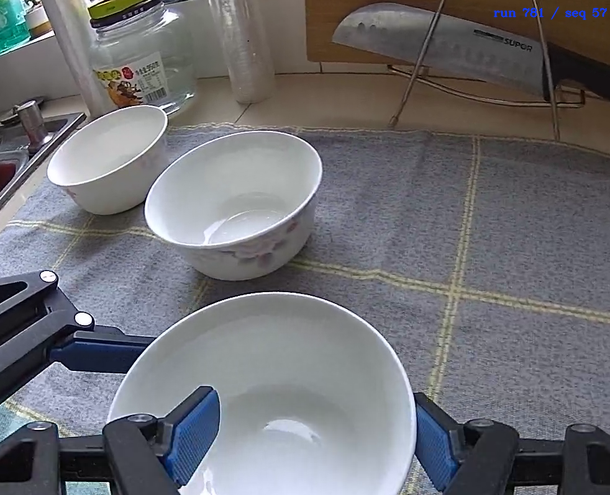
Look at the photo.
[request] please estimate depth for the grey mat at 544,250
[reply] 268 millimeters.
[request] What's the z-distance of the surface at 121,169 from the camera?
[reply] 323 millimeters.
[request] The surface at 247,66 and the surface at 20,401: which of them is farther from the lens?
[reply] The surface at 247,66.
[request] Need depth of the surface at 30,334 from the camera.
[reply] 145 millimeters.
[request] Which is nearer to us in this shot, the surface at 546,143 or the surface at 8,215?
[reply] The surface at 546,143.
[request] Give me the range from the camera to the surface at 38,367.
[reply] 145 millimeters.
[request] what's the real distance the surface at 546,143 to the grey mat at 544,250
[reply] 120 millimeters.
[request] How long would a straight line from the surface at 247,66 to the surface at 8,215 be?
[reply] 297 millimeters.
